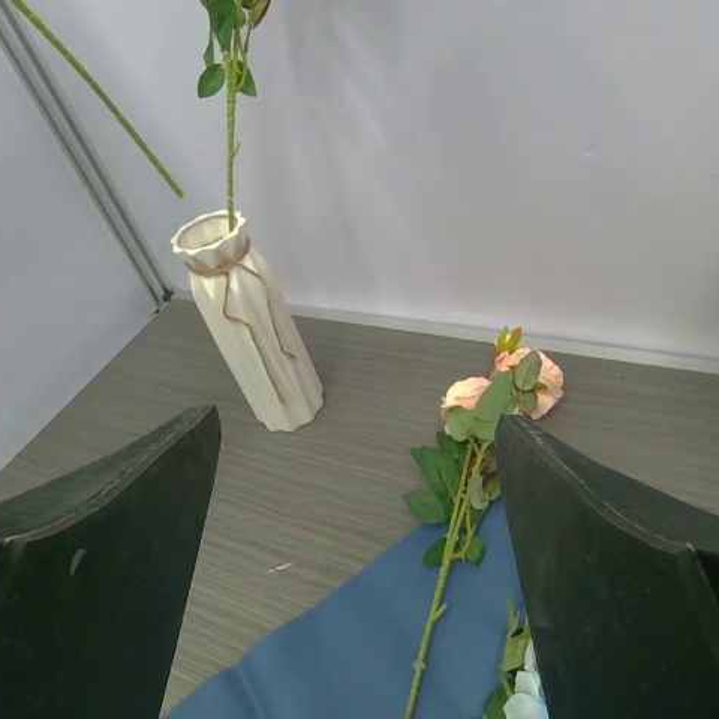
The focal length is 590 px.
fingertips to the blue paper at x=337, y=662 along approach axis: 28 mm
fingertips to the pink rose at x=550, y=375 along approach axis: 262 mm
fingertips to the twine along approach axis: 310 mm
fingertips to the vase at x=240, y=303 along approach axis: 300 mm
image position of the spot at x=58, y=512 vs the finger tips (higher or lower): lower
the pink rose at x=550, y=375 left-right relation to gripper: right
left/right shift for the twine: left 123 mm
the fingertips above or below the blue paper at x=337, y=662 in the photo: above
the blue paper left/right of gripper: left
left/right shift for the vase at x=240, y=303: left 112 mm
